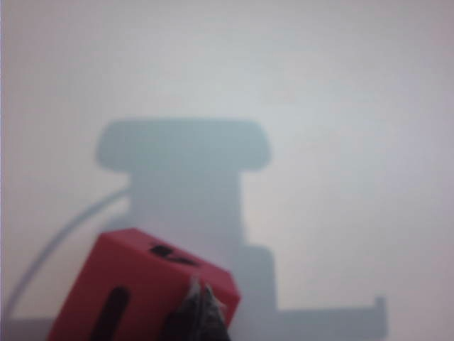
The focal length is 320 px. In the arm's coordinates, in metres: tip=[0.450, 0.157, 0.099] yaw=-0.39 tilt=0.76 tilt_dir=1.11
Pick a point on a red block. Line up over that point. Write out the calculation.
Red block: at (133, 280)
Going straight down, the gripper lands at: (202, 284)
Offset right in the image ≈ -0.024 m
Offset up in the image ≈ 0.002 m
Image right, in the arm's axes = (cos(yaw), sin(yaw)) = (cos(-0.39), sin(-0.39)) = (0.925, -0.380)
Image up, in the arm's axes = (-sin(yaw), cos(yaw)) = (0.380, 0.925)
Move = offset right · image right + offset up · image up = -0.024 · (0.925, -0.380) + 0.002 · (0.380, 0.925) = (-0.021, 0.011) m
Target = tip + move = (0.450, 0.157) + (-0.021, 0.011) = (0.429, 0.168) m
Distance to move = √((-0.021)² + 0.011²) = 0.024 m
Lined up already (within 0.02 m)? 0.024 ≥ 0.02, so no
